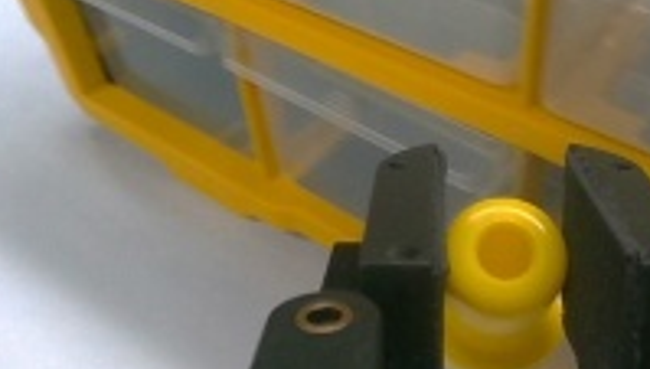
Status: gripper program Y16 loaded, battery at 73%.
Query: In this picture, how far from the camera is point [276, 236] (centimeters)? Just the number.
Result: 33.2
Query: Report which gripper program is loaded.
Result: The loaded gripper program is Y16.
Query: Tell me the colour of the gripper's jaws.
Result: The gripper's jaws are black.
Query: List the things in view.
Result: Gripper jaws, a small rounded object, a framed case with clear compartments, a pale surface
Query: Tell me the distance from the viewpoint to point [615, 344]. Give it in centimeters. Just the number.
Result: 7.6
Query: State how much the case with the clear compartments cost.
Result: I can't tell what the case cost from a photo.
Query: Estimate the distance that separates the yellow bead at [501, 279] and point [292, 337]. Give it in centimeters. Just the number.
Result: 3.4
Query: I'm checking: the yellow bead at [501, 279] further than 21 centimeters from the camera? Write 1 for yes and 0 for no.
Result: 0
